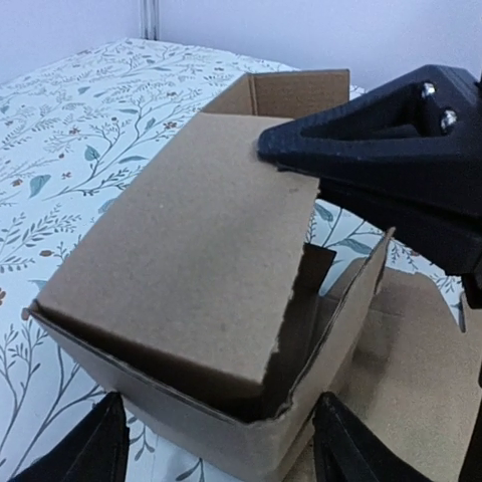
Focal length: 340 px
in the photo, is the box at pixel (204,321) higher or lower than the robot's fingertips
In the photo, the box at pixel (204,321) appears higher than the robot's fingertips.
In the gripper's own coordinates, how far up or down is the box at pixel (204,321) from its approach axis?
Go 4.2 cm up.
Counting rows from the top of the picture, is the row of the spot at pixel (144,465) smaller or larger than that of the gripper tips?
The row number is larger for the spot at pixel (144,465).
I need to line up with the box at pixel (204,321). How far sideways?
That's 0.4 cm left.
